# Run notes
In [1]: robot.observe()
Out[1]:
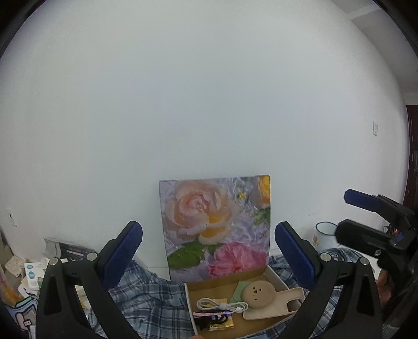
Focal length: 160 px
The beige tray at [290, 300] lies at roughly 25.3 centimetres from the camera.
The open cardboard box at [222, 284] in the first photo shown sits 36.0 centimetres from the camera.
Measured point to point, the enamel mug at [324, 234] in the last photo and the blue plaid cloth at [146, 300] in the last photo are 57.4 centimetres apart.
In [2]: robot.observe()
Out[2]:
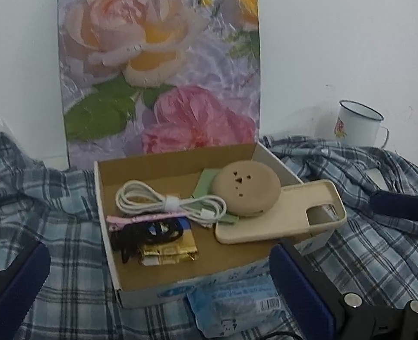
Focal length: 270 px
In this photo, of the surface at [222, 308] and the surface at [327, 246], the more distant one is the surface at [327, 246].
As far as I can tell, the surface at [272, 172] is 31.6 centimetres from the camera.
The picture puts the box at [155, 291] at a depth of 18.9 centimetres.
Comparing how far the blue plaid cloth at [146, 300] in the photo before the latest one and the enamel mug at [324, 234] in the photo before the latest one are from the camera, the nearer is the blue plaid cloth.
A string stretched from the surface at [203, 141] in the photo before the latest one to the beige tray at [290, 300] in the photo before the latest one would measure 45.4 centimetres.
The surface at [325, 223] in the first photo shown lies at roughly 48.5 centimetres from the camera.
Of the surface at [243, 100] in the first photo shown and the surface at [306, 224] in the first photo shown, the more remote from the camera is the surface at [306, 224] in the first photo shown.
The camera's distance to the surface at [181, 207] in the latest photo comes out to 27.4 centimetres.
